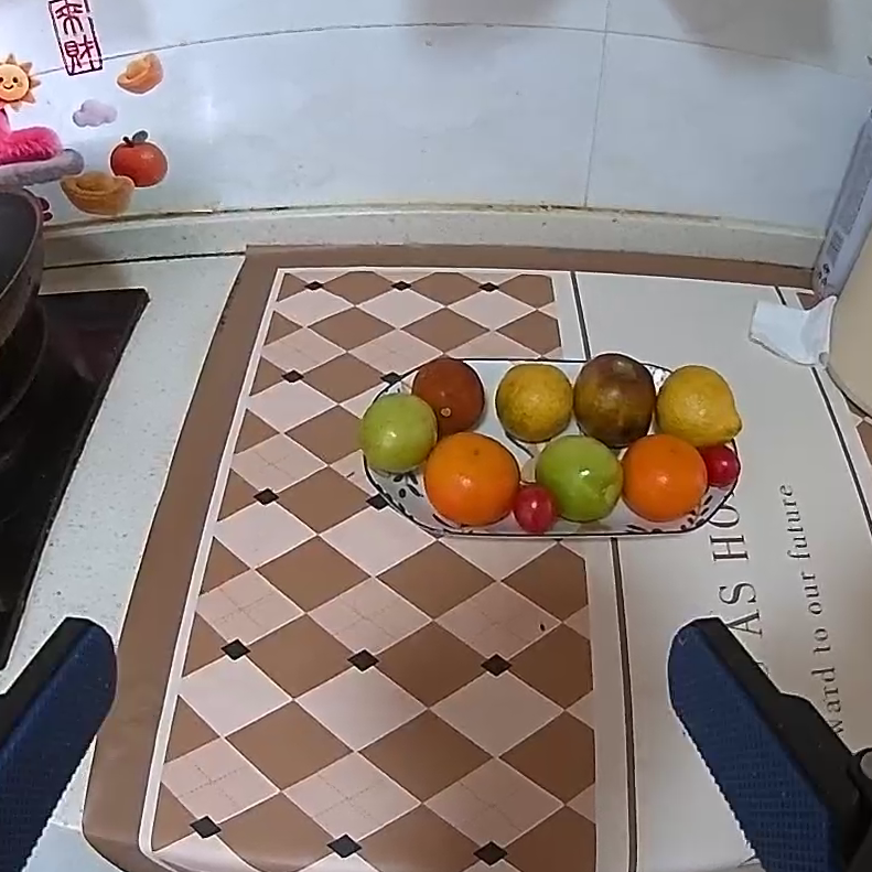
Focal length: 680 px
Input: Judging by the photo, is the oval patterned plate at x=450, y=530 more to the left or more to the right than the dark brown-green fruit at x=613, y=397?
Output: left
Input: Which direction, right or left, gets the yellow citrus over to the lemon?
Output: right
Input: State whether the dark brown-green fruit at x=613, y=397 lies to the right or left of the dark red fruit at x=447, y=389 as seen in the image.
Output: right
Input: Is the yellow citrus too wide to fit between the fingers when they open to 1 in? Answer yes or no.
Output: Yes.
Input: With the dark brown-green fruit at x=613, y=397 as the fixed target, is the oval patterned plate at x=450, y=530 moved down or up in the image?
Output: up
